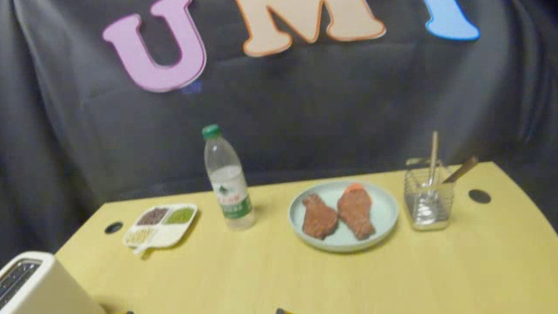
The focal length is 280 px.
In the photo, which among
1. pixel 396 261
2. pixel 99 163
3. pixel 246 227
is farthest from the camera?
pixel 99 163

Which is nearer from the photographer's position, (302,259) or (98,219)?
(302,259)

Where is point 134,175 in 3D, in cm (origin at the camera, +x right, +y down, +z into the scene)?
(-46.4, 5.8, 83.9)

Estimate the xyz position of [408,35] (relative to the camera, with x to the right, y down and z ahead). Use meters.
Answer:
(0.341, -0.362, 0.596)

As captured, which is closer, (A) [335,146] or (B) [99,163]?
(A) [335,146]

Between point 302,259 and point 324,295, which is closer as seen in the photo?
point 324,295

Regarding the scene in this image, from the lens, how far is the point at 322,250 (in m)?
0.465

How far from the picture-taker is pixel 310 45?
64.1 centimetres

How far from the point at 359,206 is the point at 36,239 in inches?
39.01

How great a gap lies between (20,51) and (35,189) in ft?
1.959

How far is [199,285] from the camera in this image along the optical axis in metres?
0.411

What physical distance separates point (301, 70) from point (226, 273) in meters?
0.544

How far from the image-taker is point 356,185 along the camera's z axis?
23.70 inches

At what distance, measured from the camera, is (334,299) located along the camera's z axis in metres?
0.356

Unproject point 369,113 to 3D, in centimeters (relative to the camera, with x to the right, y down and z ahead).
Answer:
(23.2, -13.3, 69.6)

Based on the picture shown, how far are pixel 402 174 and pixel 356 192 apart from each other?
0.206 m

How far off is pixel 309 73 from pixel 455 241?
20.49 inches

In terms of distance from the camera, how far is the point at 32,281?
21.9 cm

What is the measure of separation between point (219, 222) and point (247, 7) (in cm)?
59.3

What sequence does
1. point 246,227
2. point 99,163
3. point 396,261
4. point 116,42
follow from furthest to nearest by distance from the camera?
point 99,163, point 116,42, point 246,227, point 396,261

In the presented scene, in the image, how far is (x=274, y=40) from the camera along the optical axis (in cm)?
64.4

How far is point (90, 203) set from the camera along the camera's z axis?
2.822ft

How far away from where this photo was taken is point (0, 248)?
516mm
